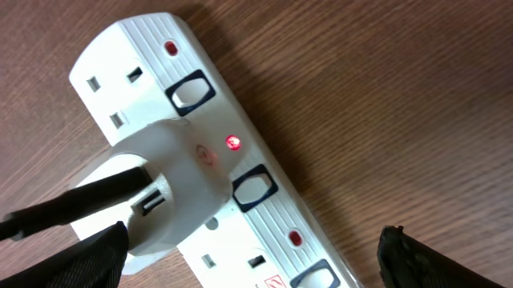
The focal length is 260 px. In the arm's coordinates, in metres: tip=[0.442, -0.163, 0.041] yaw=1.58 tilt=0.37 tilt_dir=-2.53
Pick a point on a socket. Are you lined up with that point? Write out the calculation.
Socket: pixel (276, 220)
Spot straight below the gripper: (266, 210)
Error right in the image ≈ 0.004 m
Error up in the image ≈ -0.005 m
Image right, in the arm's axes = (cos(yaw), sin(yaw)) = (cos(1.58), sin(1.58)) = (-0.009, 1.000)
Image up, in the arm's axes = (-sin(yaw), cos(yaw)) = (-1.000, -0.009)
Move = error right × image right + error up × image up = 0.004 × (-0.009, 1.000) + (-0.005) × (-1.000, -0.009) = (0.005, 0.004) m
Goal = tip + move = (0.442, -0.163) + (0.005, 0.004) = (0.447, -0.159) m
Length of the move = √(0.005² + 0.004²) = 0.006 m
Lined up (within 0.02 m)? 0.006 < 0.02, so yes
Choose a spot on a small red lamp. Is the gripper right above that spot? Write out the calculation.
Small red lamp: pixel (233, 142)
Spot straight below the gripper: (266, 210)
Error right in the image ≈ -0.017 m
Error up in the image ≈ 0.031 m
Image right, in the arm's axes = (cos(yaw), sin(yaw)) = (cos(1.58), sin(1.58)) = (-0.009, 1.000)
Image up, in the arm's axes = (-sin(yaw), cos(yaw)) = (-1.000, -0.009)
Move = error right × image right + error up × image up = -0.017 × (-0.009, 1.000) + 0.031 × (-1.000, -0.009) = (-0.031, -0.017) m
Goal = tip + move = (0.442, -0.163) + (-0.031, -0.017) = (0.411, -0.180) m
Length of the move = √((-0.031)² + (-0.017)²) = 0.035 m
Lined up (within 0.02 m)? 0.035 ≥ 0.02, so no
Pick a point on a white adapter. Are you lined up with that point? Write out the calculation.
White adapter: pixel (172, 171)
Spot straight below the gripper: (266, 210)
Error right in the image ≈ -0.028 m
Error up in the image ≈ 0.024 m
Image right, in the arm's axes = (cos(yaw), sin(yaw)) = (cos(1.58), sin(1.58)) = (-0.009, 1.000)
Image up, in the arm's axes = (-sin(yaw), cos(yaw)) = (-1.000, -0.009)
Move = error right × image right + error up × image up = -0.028 × (-0.009, 1.000) + 0.024 × (-1.000, -0.009) = (-0.024, -0.028) m
Goal = tip + move = (0.442, -0.163) + (-0.024, -0.028) = (0.418, -0.191) m
Length of the move = √((-0.024)² + (-0.028)²) = 0.037 m
Lined up (within 0.02 m)? 0.037 ≥ 0.02, so no
